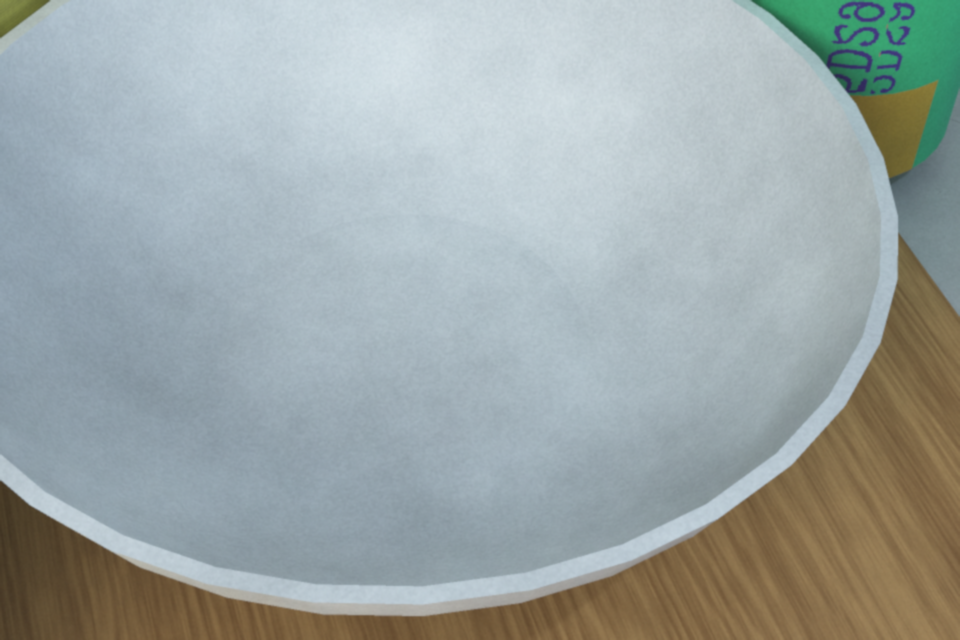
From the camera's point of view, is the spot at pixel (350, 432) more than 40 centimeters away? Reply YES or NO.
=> NO
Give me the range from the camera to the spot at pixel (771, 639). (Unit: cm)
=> 27.0 centimeters
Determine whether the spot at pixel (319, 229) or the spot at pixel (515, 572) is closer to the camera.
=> The spot at pixel (515, 572)
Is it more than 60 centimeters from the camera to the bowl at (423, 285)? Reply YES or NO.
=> NO
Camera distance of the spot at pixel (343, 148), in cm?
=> 34.2 centimeters
